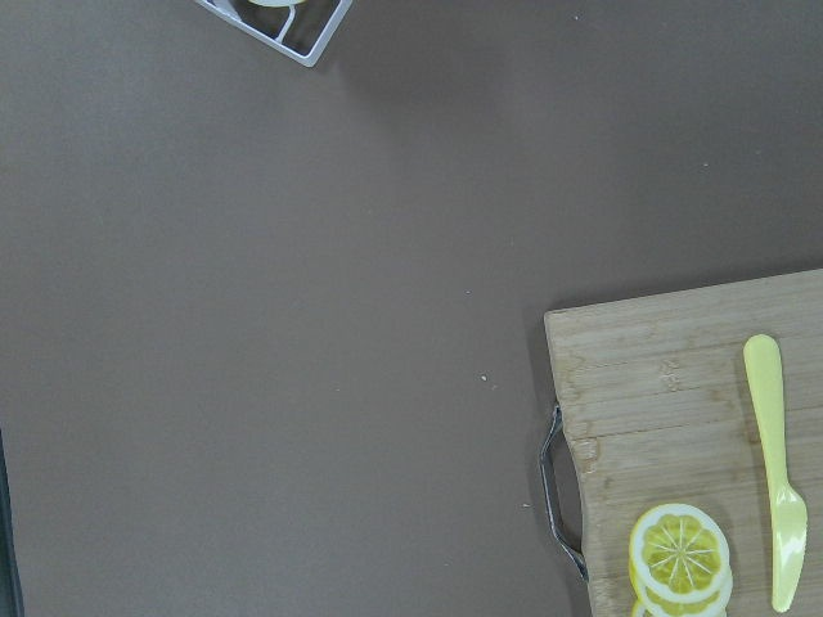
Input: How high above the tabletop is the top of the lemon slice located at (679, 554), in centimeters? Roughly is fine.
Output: 4cm.
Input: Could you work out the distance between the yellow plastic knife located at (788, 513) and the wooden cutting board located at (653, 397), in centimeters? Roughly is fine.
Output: 11cm.
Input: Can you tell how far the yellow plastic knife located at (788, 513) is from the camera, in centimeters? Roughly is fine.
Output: 37cm.
